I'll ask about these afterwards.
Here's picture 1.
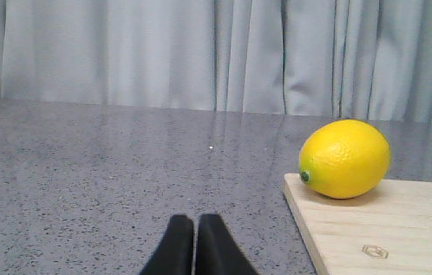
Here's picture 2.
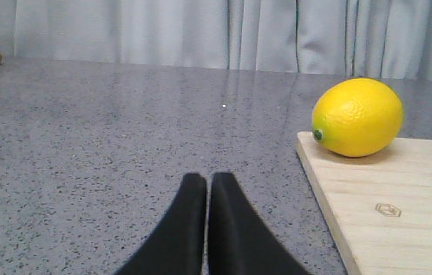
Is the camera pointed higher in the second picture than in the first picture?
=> No
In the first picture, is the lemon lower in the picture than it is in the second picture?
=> Yes
